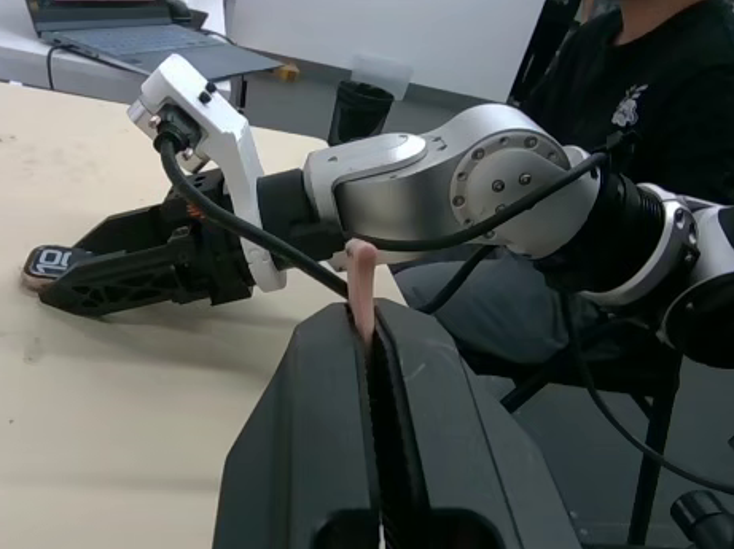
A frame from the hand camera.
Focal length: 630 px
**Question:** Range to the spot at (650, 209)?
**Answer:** 0.32 metres

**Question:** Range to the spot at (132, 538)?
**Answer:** 0.21 metres

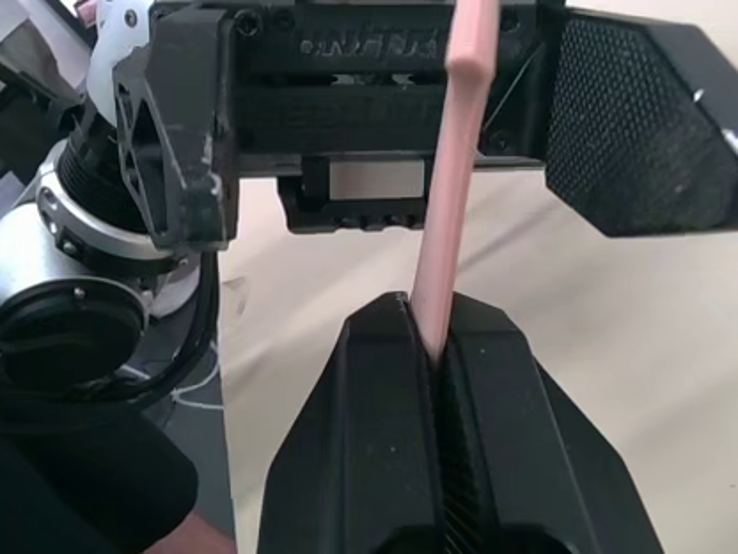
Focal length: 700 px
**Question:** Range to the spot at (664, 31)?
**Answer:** 0.09 metres

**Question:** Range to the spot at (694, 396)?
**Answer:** 0.21 metres

